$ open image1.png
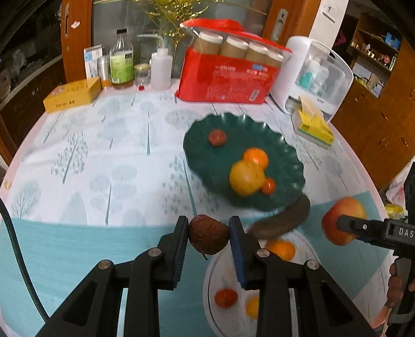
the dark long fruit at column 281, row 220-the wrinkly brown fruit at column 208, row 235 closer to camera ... the wrinkly brown fruit
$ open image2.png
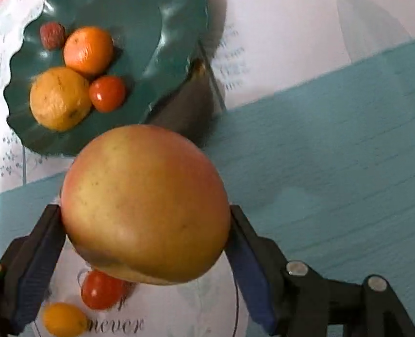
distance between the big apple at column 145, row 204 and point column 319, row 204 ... 12.3 cm
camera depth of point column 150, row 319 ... 18.9 cm
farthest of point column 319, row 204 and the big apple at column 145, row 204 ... point column 319, row 204
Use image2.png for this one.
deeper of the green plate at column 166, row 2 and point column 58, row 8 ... point column 58, row 8
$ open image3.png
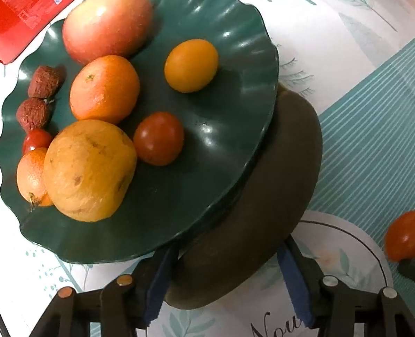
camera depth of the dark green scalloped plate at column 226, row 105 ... 12.3 cm
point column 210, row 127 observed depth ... 12.4 cm
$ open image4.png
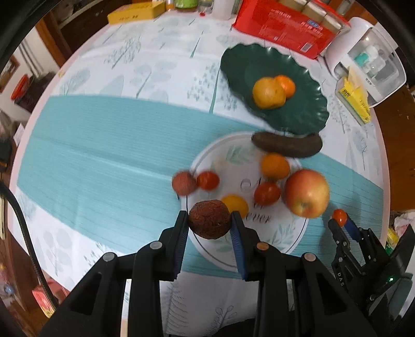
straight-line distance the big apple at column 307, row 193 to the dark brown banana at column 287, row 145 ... 7.6 cm
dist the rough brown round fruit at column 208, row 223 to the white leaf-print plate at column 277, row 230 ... 14.7 cm
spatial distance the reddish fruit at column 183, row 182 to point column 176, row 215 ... 4.7 cm
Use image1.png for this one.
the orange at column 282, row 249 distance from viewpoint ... 18.1 cm
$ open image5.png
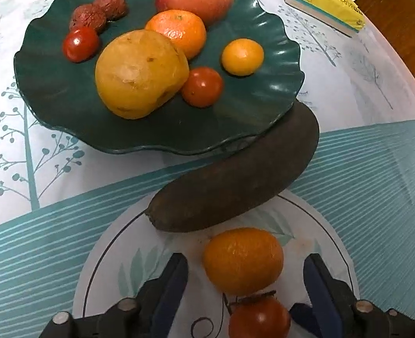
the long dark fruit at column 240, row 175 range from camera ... 12.4 cm
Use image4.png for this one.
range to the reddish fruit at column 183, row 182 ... 17.8 cm
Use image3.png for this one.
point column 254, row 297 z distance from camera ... 11.3 cm
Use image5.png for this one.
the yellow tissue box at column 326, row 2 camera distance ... 27.0 cm
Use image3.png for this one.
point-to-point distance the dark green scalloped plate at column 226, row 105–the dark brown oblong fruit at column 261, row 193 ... 5.7 cm
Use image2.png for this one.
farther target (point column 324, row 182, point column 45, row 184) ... point column 45, row 184
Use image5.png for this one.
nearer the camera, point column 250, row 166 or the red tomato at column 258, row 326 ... the red tomato at column 258, row 326
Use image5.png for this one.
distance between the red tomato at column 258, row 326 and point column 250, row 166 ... 8.4 cm
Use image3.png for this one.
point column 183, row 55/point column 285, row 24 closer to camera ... point column 183, row 55
